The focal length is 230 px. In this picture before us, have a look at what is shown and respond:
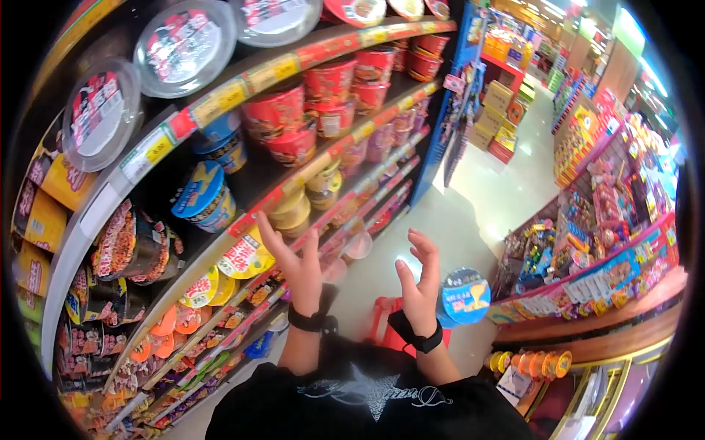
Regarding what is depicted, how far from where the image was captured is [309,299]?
288mm

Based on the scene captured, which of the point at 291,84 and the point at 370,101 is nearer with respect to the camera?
the point at 291,84

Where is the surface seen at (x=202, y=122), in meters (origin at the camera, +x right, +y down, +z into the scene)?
(-0.202, -0.127, 0.241)

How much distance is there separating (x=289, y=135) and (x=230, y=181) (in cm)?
21.8

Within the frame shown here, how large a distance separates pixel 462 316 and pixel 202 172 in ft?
2.104

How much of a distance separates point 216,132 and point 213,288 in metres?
0.348

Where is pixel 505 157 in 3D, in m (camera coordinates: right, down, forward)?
(1.638, -0.609, 1.906)

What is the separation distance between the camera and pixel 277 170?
24.58 inches

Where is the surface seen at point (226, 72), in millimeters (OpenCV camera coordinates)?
(-172, -200, 232)

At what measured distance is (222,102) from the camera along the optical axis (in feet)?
0.812

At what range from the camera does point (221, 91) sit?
0.785 ft

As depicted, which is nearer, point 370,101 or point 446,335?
point 370,101

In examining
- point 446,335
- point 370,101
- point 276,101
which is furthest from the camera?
point 446,335

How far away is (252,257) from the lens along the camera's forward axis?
474 mm

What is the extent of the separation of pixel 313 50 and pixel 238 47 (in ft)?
0.412

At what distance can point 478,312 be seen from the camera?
1.418ft

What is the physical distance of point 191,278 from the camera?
408mm

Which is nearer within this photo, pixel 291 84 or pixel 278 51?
pixel 278 51

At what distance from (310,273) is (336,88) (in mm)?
377

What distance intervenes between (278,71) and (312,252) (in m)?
0.276

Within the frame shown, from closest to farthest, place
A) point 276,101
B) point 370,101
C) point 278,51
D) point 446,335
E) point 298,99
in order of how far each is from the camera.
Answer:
point 278,51 < point 276,101 < point 298,99 < point 370,101 < point 446,335

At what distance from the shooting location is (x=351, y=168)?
30.62 inches

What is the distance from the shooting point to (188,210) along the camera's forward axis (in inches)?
13.23
